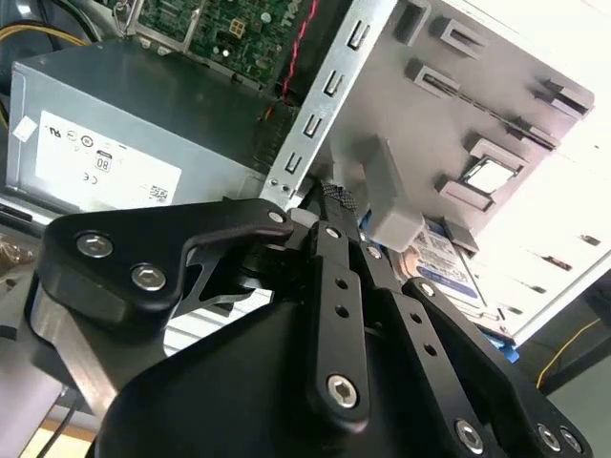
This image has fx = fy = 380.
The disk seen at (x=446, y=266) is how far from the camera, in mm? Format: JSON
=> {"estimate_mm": 321}
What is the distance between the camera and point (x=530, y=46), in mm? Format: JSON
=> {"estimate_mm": 313}
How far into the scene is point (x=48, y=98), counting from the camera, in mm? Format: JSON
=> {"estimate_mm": 195}
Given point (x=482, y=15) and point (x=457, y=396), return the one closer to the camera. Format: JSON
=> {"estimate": "point (x=457, y=396)"}
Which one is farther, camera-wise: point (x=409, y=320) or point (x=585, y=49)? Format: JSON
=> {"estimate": "point (x=585, y=49)"}
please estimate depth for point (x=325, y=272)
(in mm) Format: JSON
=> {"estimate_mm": 94}
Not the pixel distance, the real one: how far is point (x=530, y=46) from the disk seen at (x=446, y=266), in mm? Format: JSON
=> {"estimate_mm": 198}
